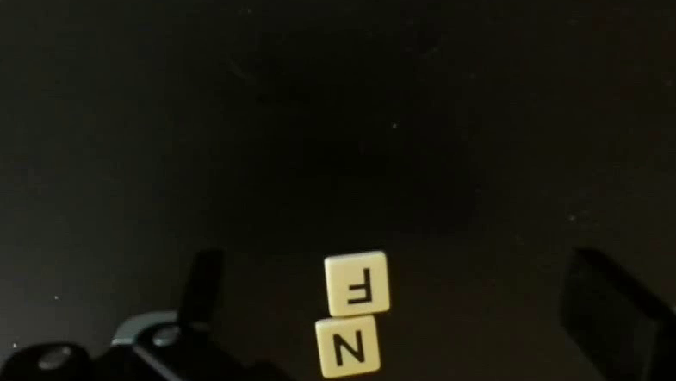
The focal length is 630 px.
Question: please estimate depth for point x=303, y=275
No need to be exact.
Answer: 20 cm

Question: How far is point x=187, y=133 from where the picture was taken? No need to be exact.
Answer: 18 cm

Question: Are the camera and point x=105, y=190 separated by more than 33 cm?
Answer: No

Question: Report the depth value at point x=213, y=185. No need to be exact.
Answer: 19 cm

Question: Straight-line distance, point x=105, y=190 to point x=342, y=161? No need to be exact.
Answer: 7 cm

